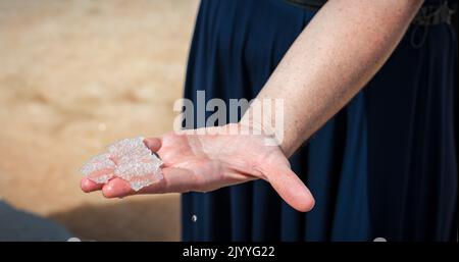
Input: So how long's the salt crystal?
Output: 6.0 centimetres
Input: What's the depth to the salt crystal?
Output: 76.0 centimetres
